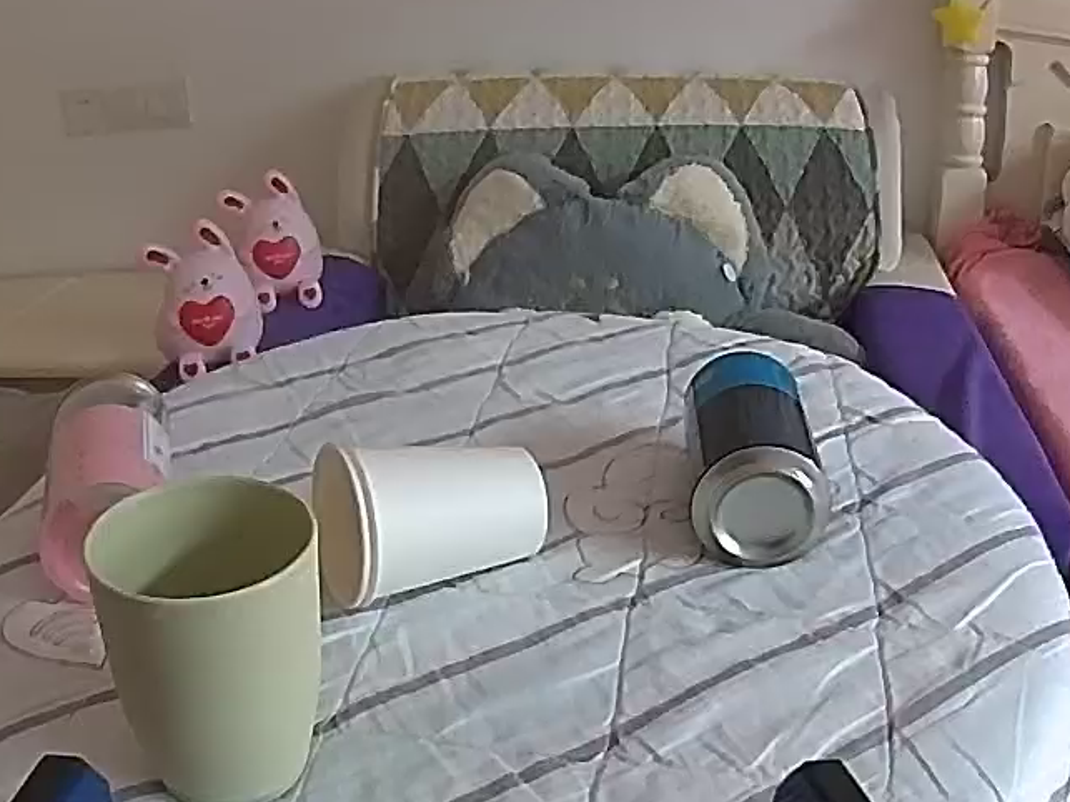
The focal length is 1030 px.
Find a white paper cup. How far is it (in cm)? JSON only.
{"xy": [433, 521], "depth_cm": 43.6}
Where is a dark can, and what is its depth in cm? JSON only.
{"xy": [757, 460], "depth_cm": 43.6}
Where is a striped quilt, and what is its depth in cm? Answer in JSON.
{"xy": [624, 734], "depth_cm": 37.2}
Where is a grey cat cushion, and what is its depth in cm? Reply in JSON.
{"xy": [591, 235], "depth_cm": 115.6}
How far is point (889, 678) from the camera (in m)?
0.38
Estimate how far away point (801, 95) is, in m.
1.23
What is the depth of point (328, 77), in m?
1.50
